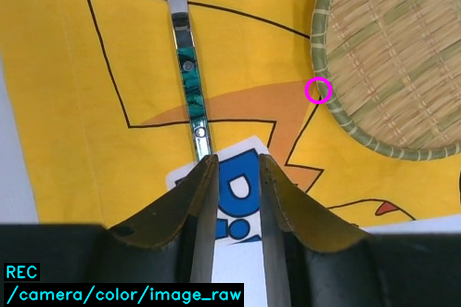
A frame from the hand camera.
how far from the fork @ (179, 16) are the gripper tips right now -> Approximately 123 mm.
